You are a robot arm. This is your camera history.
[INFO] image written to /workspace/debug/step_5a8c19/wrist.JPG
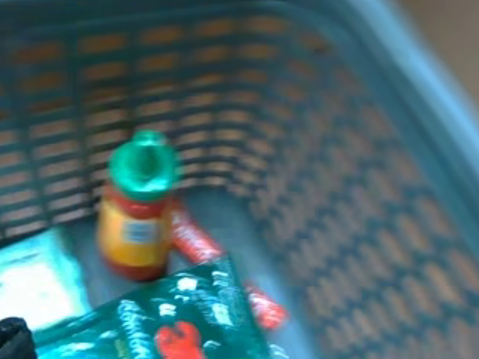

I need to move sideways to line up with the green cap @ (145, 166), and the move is 8.4 centimetres to the left.
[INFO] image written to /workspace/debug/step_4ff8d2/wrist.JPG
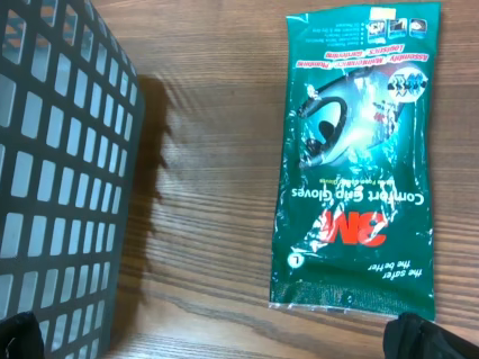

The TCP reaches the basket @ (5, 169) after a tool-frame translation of 11.8 centimetres to the left, 0.1 centimetres up and 11.8 centimetres forward.
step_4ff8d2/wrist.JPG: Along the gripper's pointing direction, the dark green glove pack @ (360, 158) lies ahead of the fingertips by 25.1 centimetres.
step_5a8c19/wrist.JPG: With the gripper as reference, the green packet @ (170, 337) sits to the left.
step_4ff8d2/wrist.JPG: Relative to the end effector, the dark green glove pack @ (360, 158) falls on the right.
